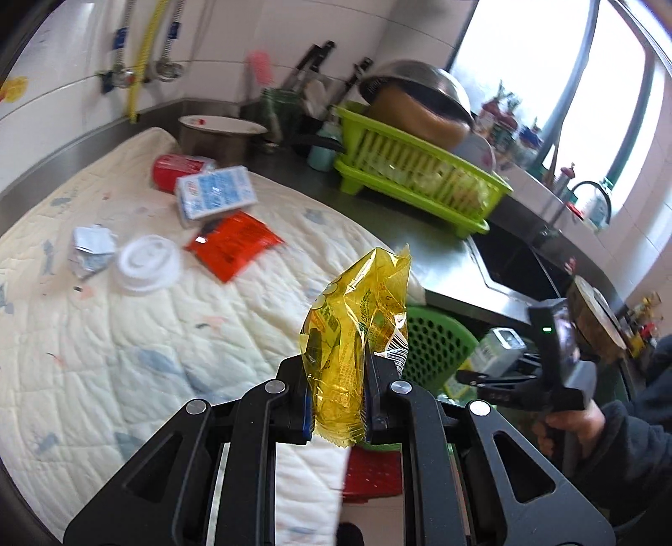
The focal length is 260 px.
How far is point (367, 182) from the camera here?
20.04 inches

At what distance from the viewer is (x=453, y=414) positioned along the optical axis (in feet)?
0.222

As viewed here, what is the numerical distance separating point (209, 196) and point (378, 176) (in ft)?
1.120

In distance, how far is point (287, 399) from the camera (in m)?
0.074

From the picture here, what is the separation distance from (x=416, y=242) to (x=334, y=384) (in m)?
0.452

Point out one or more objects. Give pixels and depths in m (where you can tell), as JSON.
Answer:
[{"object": "quilt", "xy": [105, 336]}, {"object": "counter", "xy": [454, 269], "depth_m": 0.474}, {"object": "red packet", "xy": [233, 246], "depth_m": 0.286}, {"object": "white lid", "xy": [147, 263], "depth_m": 0.235}, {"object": "blue-and-white carton", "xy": [216, 198], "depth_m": 0.314}, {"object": "yellow wrapper", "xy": [357, 336], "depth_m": 0.092}]

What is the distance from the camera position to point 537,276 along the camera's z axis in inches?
27.77

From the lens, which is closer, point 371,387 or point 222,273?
point 371,387

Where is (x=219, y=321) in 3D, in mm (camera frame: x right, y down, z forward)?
(-121, 51, 241)

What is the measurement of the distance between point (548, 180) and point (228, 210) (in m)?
1.132

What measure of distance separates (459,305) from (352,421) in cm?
40.0

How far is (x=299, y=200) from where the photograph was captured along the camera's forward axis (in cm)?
45.2

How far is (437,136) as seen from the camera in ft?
1.406

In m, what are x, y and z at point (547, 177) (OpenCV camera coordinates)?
(0.862, -0.389, 0.750)

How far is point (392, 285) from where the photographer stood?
0.405 ft

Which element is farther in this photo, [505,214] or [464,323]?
[505,214]

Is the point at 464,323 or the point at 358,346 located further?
the point at 464,323

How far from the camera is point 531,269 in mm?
742
